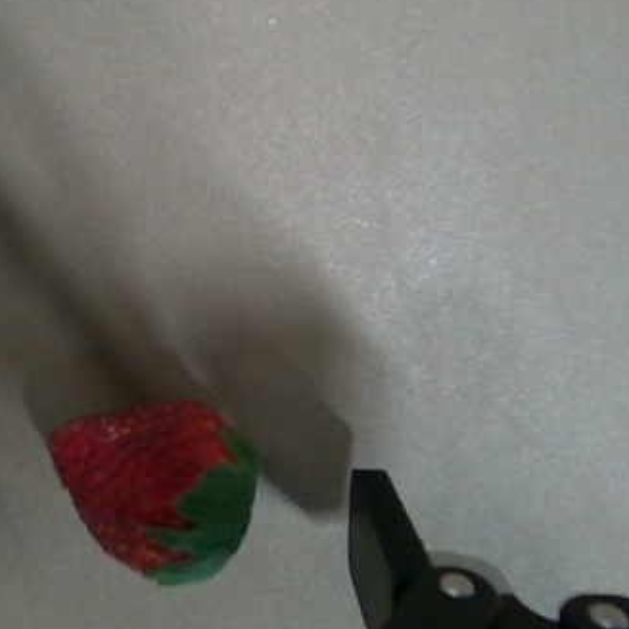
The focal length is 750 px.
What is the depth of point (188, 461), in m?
0.132
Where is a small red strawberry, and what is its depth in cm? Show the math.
Location: (158, 476)
Opposite edges: (77, 511), (256, 475)
Apparent size = √((256 - 77)² + (511 - 475)²) = 183 px
True size ≈ 3.3 cm
Depth = focal length · true size / apparent size = 750 · 3.3 / 183 = 13.5 cm
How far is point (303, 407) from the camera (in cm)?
14.8
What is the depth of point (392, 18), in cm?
13.0
